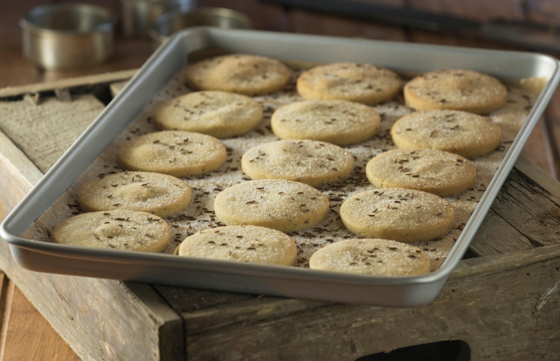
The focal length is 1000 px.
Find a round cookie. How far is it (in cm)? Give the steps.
Position in the image: (371, 257)
Endpoints: (311, 255), (429, 260)
Span in the image = sqrt((429 - 311)**2 + (260 - 255)**2) = 118 px
True span ~ 7.5 cm
Depth = focal length * true span / span in the image = 1000 * 7.5 / 118 = 63.6 cm
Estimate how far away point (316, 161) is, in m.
0.753
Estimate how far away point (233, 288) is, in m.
0.613
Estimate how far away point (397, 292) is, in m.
0.591
